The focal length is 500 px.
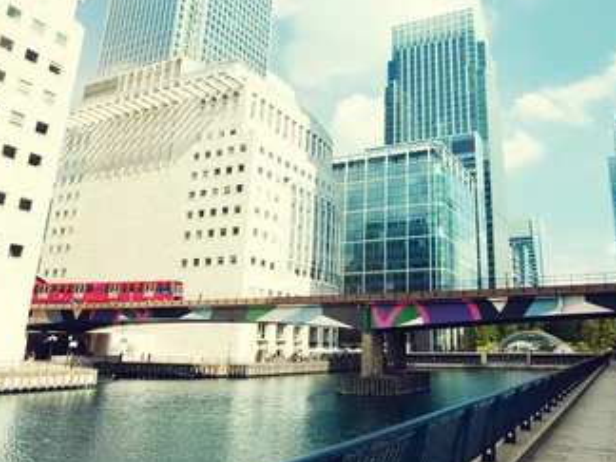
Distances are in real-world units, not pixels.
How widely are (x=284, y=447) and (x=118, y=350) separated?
179 feet

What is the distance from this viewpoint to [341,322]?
158ft

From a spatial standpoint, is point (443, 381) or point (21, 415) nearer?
point (21, 415)

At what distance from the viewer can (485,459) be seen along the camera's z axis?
9.10m

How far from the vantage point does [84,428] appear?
85.8 feet

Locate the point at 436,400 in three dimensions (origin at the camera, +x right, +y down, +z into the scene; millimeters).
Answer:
(10907, 13850, 41184)

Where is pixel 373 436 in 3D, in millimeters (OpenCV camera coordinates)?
(678, 1946, 4904)

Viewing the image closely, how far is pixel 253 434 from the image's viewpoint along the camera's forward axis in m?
25.5

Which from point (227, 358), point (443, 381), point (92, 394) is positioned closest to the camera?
point (92, 394)

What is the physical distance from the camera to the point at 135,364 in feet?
211

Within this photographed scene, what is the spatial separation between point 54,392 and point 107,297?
21669 mm

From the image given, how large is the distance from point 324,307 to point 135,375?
89.8 feet

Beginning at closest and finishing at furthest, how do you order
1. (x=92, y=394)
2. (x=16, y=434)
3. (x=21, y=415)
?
1. (x=16, y=434)
2. (x=21, y=415)
3. (x=92, y=394)

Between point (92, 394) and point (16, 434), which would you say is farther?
point (92, 394)

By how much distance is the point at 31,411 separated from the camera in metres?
31.0

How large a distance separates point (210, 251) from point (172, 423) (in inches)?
2210

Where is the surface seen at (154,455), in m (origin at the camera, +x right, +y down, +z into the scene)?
(-5.43, 8.36, 20.90)

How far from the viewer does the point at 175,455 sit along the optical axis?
21.0m

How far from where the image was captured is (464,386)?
169ft

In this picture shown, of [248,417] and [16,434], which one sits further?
[248,417]

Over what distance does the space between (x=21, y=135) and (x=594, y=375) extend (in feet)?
167

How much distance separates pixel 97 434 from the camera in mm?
24829

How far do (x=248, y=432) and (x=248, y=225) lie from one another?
56.9m
